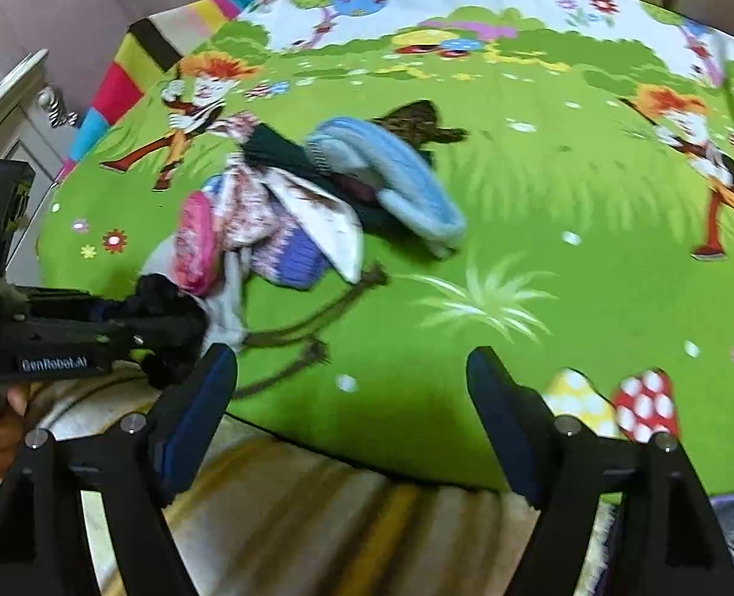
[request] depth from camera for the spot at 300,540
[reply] Approx. 132 mm.
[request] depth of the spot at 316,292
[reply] Approx. 249 mm.
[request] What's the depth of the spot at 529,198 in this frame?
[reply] Approx. 252 mm.
